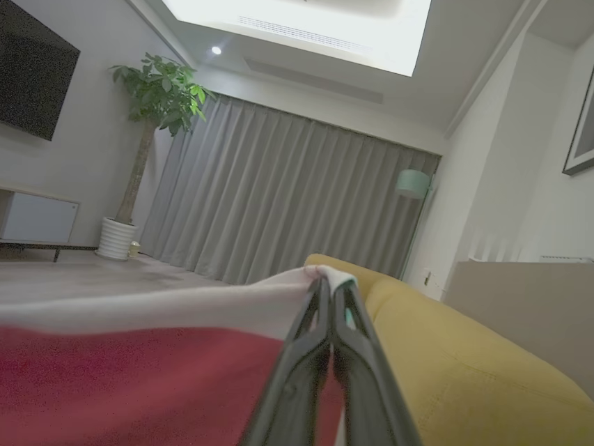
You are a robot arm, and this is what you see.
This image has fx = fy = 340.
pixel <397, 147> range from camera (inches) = 151.2
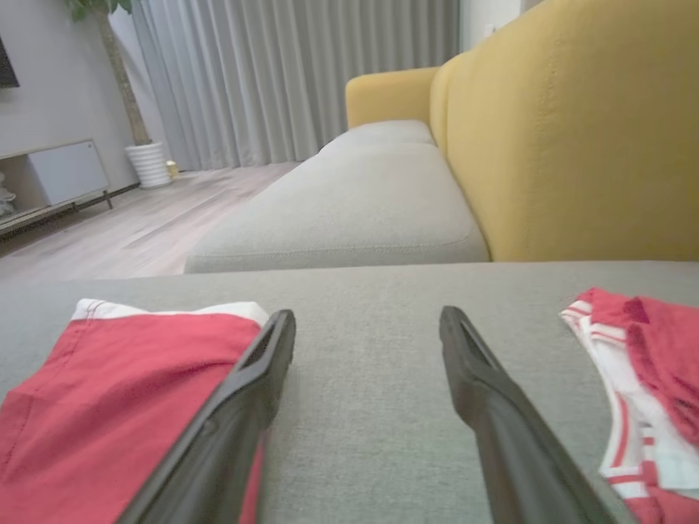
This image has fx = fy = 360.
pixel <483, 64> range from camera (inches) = 31.0
